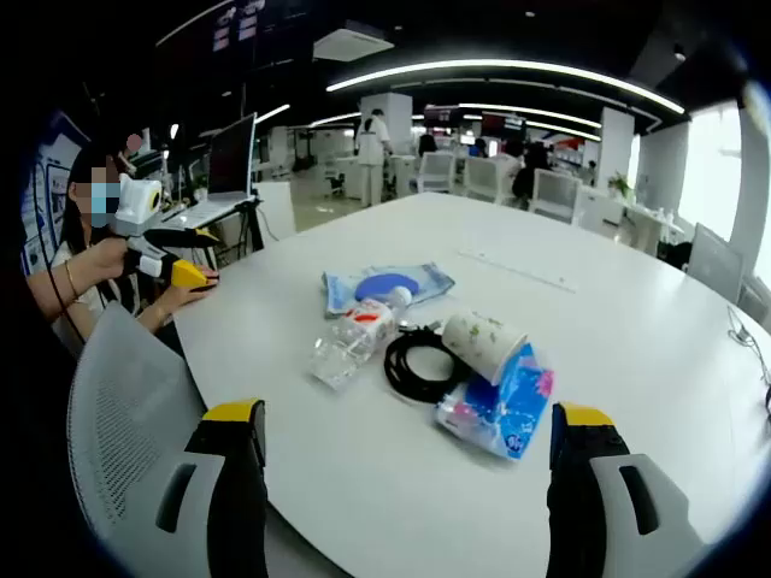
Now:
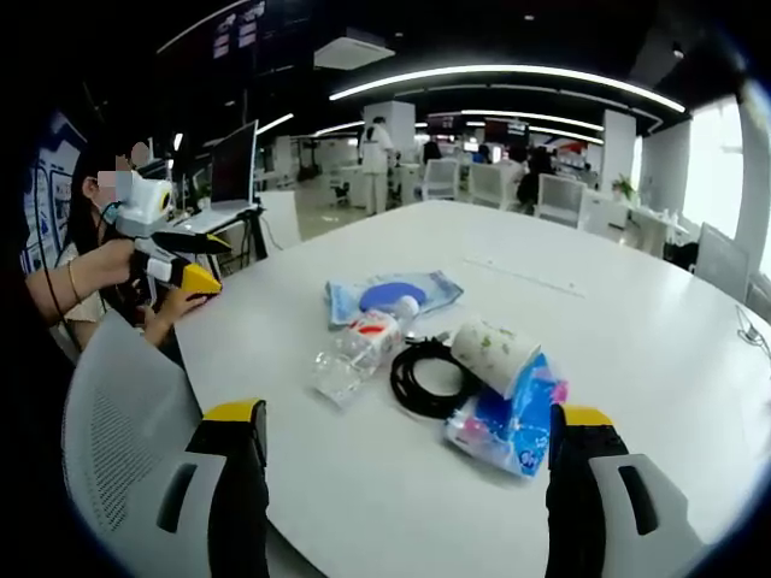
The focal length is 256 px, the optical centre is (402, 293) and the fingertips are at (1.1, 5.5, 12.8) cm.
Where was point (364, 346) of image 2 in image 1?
[359, 333]
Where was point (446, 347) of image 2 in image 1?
[437, 335]
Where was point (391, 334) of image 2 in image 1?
[385, 322]
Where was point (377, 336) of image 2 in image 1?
[372, 324]
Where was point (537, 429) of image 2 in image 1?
[524, 415]
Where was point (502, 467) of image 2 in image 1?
[489, 450]
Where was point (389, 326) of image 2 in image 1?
[383, 315]
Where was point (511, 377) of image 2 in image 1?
[498, 364]
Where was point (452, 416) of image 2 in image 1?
[442, 400]
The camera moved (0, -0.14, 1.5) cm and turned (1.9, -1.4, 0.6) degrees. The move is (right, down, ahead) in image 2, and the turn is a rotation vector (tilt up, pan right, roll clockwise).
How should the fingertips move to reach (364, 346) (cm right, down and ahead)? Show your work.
Same point in image 1: (359, 333)
Lens distortion: small
Corrected for the turn = (359, 333) rotated by (-1.9, 1.4, -0.6) degrees = (366, 342)
Parallax in y = 342 - 346 = -4 px, too small to triangulate
Depth ≈ 27.4 cm
Right of the camera = (x - centre x) · depth / focal length = (364 - 402) · 27.4 / 256 = -4.1 cm
Down from the camera = (y - centre y) · depth / focal length = (346 - 293) · 27.4 / 256 = 5.7 cm
From the fingertips = (right, down, depth) - fingertips = (-4.1, 5.7, 27.4) - (1.1, 5.5, 12.8) = (-5.2, 0.2, 14.6) cm
Would the fingertips close on that exact spot? no
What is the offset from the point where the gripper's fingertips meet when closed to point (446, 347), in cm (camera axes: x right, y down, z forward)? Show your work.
Same point in image 1: (437, 335)
Lens distortion: small
Corrected for the turn = (437, 335) rotated by (-1.9, 1.4, -0.6) degrees = (444, 344)
Parallax in y = 344 - 347 = -3 px, too small to triangulate
Depth ≈ 31.8 cm
Right of the camera ≈ 5.6 cm
Down from the camera ≈ 7.0 cm
From the fingertips = (right, down, depth) - fingertips = (5.6, 7.0, 31.8) - (1.1, 5.5, 12.8) = (4.5, 1.5, 19.0) cm
Would the fingertips close on that exact spot? no
